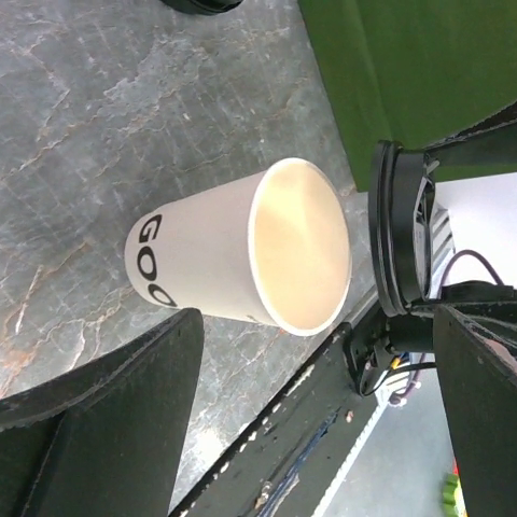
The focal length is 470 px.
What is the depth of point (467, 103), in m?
0.418
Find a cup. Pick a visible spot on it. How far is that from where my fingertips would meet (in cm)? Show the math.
Where the fingertips would meet: pixel (315, 318), depth ≈ 14.9 cm
Cup: pixel (236, 252), depth ≈ 20.5 cm
Forward = object depth - fingertip depth = 20.5 - 14.9 = 5.6 cm
Right of the fingertips ≈ -3.6 cm
Down from the fingertips ≈ -2.2 cm
Distance = √(forward² + right² + down²) = √(5.6² + (-3.6)² + (-2.2)²) = 7.0 cm
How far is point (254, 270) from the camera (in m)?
0.200
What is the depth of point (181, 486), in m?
0.297
